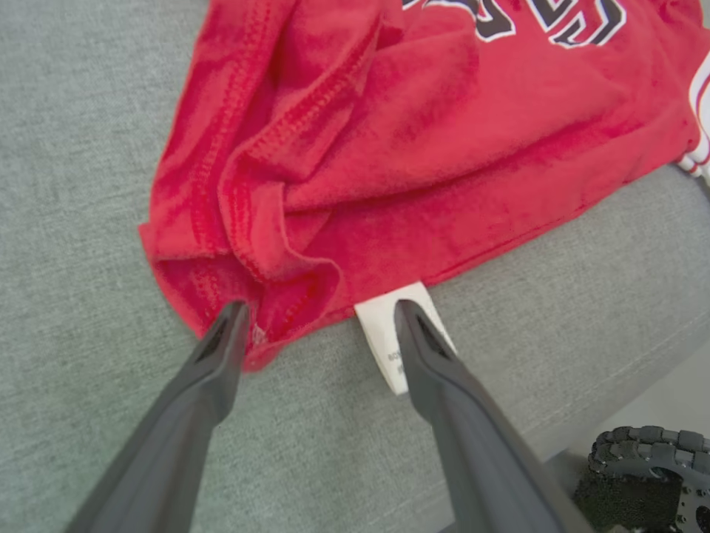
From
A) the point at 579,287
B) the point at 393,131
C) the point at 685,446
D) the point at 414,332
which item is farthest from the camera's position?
the point at 685,446

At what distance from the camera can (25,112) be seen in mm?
100

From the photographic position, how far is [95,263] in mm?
97

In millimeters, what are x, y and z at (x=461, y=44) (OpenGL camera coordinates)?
(37, 78, -129)

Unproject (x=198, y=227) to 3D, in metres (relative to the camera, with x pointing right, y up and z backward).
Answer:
(-0.044, 0.011, -0.097)

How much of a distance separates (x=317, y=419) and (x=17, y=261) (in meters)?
0.10

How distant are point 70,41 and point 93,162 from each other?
5.1cm

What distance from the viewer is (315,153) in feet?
0.34

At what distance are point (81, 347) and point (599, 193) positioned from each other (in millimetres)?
195

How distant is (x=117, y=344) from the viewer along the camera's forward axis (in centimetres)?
9.4

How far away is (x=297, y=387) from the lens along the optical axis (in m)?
0.11

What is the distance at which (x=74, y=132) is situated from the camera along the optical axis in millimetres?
104

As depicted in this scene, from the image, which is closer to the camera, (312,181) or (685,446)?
(312,181)

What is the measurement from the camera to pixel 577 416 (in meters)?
0.14

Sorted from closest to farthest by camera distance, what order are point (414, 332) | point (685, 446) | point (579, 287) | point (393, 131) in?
point (414, 332), point (393, 131), point (579, 287), point (685, 446)

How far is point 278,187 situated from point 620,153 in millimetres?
152

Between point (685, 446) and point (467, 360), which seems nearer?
point (467, 360)

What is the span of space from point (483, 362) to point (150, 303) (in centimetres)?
11.0

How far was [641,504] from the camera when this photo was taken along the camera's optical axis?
0.25m

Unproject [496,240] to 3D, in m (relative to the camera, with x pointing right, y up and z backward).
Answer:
(0.051, 0.009, -0.139)

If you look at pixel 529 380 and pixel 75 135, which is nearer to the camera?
pixel 75 135

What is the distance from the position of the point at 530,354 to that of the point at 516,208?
2.13 inches

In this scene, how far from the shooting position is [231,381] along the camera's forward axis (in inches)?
3.10
